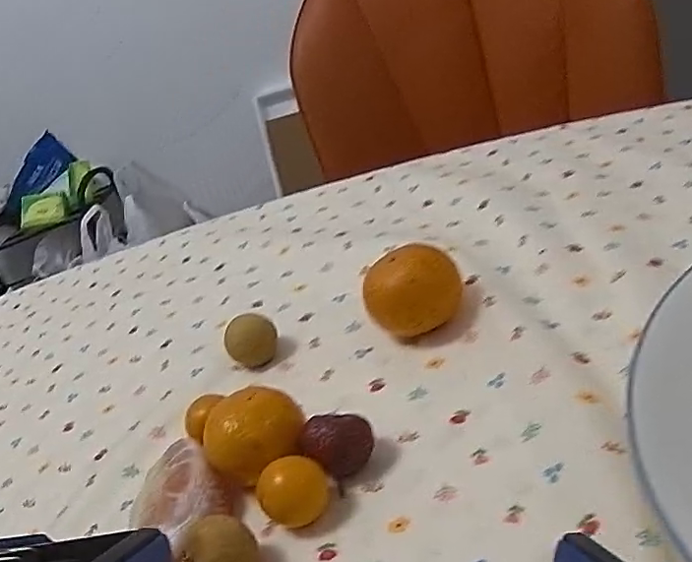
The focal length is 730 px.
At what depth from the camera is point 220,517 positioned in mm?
240

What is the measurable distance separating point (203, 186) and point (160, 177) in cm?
17.2

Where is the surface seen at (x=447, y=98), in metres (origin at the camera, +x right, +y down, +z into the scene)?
(0.138, -0.253, 0.988)

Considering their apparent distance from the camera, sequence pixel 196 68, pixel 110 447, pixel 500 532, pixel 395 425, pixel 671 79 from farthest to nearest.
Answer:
1. pixel 196 68
2. pixel 671 79
3. pixel 110 447
4. pixel 395 425
5. pixel 500 532

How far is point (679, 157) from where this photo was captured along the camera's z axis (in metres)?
0.394

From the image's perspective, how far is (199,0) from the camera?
184.4cm

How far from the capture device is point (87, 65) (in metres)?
1.969

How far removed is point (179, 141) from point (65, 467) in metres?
1.815

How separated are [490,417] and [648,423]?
0.086 m

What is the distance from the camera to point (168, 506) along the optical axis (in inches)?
10.18

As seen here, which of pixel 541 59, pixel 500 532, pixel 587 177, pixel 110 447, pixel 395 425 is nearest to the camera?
pixel 500 532

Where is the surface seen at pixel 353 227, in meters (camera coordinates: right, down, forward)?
(0.005, -0.034, 0.466)

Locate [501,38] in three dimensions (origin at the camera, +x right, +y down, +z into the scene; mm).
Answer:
(205, -329, 936)

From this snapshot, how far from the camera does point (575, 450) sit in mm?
232

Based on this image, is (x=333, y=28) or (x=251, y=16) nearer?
(x=333, y=28)

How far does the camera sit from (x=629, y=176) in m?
0.400

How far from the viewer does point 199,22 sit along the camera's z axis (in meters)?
1.879

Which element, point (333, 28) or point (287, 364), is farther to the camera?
point (333, 28)

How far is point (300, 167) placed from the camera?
6.326 ft

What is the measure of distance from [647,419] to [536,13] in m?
0.818

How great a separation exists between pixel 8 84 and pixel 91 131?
318 millimetres

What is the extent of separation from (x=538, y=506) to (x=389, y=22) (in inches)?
33.58

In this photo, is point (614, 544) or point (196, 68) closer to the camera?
point (614, 544)
